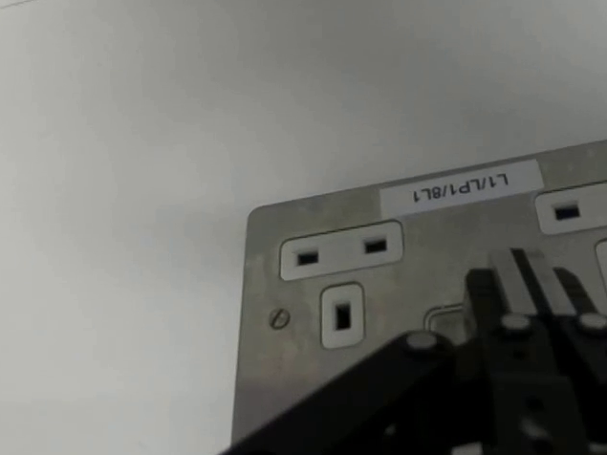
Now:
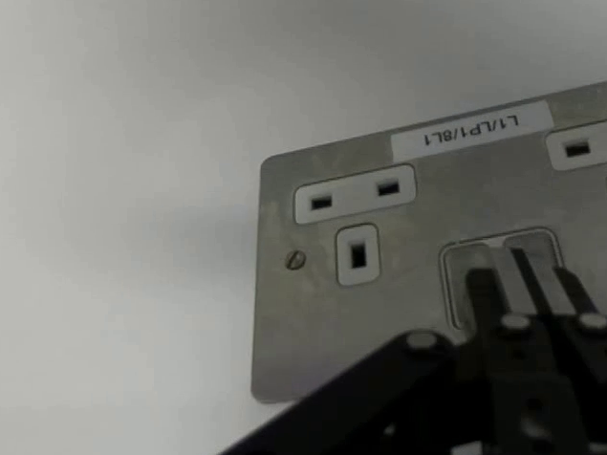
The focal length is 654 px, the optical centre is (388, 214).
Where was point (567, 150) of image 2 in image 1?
[556, 213]
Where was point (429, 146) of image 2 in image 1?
[418, 203]
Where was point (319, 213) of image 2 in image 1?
[305, 269]
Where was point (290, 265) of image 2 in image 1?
[273, 323]
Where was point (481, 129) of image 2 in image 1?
[470, 187]
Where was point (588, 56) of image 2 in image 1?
[580, 114]
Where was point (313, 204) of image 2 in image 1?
[299, 259]
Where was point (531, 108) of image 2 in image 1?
[521, 167]
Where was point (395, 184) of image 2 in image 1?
[382, 242]
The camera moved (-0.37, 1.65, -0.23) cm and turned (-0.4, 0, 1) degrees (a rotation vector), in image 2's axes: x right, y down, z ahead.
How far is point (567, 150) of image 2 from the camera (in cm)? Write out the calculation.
Match in image 1: (556, 213)
Lens distortion: small
Corrected for the turn = (556, 213) rotated by (0.4, 0, -1) degrees = (556, 206)
Disparity in y = 206 - 150 = 56 px
Pixels from centre = 206 - 214 = -8 px
Depth = (focal length · move down - pixels from centre · move ahead) / disparity = (654 · 1.65 - (-8) · (-0.23)) / 56 = (1079.1 - 1.84) / 56 = 1077.26 / 56 = 19.2 cm
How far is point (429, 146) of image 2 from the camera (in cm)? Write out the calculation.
Match in image 1: (418, 203)
Lens distortion: small
Corrected for the turn = (418, 203) rotated by (0.4, 0, -1) degrees = (418, 198)
Disparity in y = 198 - 146 = 52 px
Pixels from centre = 198 - 214 = -16 px
Depth = (focal length · move down - pixels from centre · move ahead) / disparity = (654 · 1.65 - (-16) · (-0.23)) / 52 = (1079.1 - 3.68) / 52 = 1075.42 / 52 = 20.7 cm
